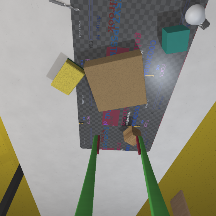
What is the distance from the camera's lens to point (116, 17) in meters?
0.352

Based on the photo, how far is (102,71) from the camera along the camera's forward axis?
0.392m

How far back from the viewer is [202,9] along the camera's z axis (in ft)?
1.029

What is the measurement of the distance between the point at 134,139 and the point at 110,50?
11.96 inches

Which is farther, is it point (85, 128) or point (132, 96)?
point (85, 128)

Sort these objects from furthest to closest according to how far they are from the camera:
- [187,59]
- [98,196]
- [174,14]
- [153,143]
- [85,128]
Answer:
1. [98,196]
2. [153,143]
3. [85,128]
4. [187,59]
5. [174,14]

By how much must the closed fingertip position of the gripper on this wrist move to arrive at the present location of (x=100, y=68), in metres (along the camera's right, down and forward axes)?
(-0.028, -0.123, 0.234)

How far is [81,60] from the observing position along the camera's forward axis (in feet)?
1.368

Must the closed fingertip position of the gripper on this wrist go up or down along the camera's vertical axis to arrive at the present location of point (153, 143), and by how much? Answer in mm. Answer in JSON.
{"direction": "down", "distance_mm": 110}

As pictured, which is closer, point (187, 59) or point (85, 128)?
point (187, 59)

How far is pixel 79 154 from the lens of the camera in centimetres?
68.2

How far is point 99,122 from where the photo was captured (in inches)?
21.98

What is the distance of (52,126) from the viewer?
0.574 meters

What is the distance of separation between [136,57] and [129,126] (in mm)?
272

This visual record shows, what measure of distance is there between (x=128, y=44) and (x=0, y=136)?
6.258ft

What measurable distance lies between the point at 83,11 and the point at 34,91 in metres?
0.266

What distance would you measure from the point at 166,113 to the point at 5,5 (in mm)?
510

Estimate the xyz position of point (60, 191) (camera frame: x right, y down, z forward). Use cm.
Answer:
(-26.7, 47.3, 91.0)

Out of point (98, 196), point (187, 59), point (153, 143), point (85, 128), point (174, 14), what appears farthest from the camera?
point (98, 196)

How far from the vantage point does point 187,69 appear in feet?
1.407

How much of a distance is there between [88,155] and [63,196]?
1.533ft

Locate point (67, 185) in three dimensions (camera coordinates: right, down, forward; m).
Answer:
(-0.220, 0.418, 0.864)

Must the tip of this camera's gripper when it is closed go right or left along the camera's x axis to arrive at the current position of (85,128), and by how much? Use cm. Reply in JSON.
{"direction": "left", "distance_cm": 9.1}

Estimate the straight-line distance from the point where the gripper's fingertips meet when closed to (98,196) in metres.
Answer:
0.939

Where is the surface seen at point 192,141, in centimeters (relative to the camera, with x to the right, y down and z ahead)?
(94.2, 37.7, 178.7)

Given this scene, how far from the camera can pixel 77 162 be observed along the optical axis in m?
0.722
